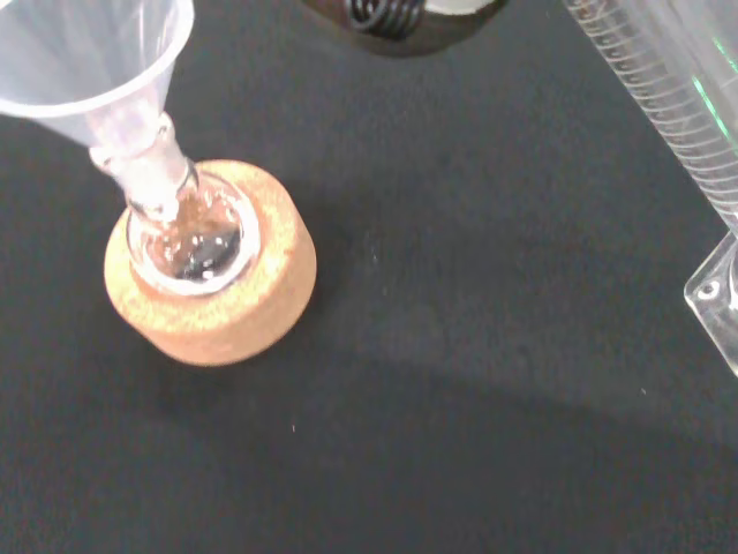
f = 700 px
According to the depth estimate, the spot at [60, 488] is 0.27 m from the camera.
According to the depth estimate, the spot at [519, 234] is 0.29 m from the camera.
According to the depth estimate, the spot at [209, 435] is 0.27 m from the camera.
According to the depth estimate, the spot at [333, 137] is 0.33 m from the camera.
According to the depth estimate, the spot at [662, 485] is 0.23 m from the camera.
